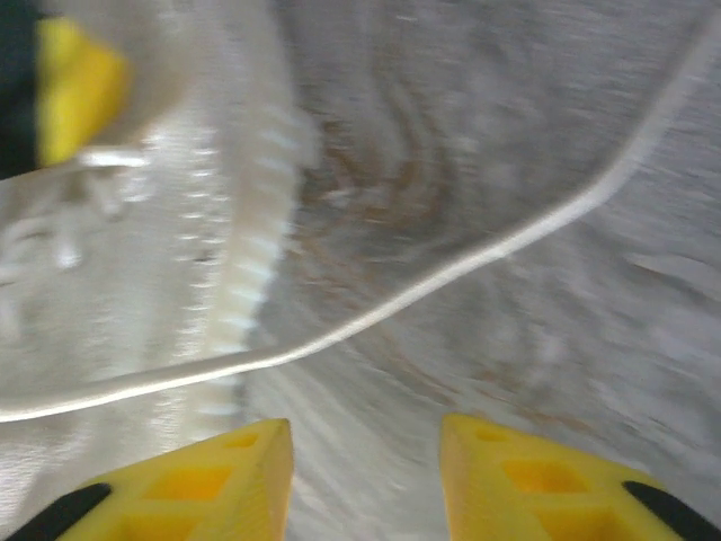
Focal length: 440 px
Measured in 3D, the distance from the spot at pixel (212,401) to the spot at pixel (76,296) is 2 inches.
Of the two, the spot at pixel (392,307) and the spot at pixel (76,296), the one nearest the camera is the spot at pixel (76,296).
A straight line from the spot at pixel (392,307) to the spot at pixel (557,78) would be 3 inches long.
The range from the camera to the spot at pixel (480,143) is 5 inches.
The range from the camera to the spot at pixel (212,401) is 5 inches.
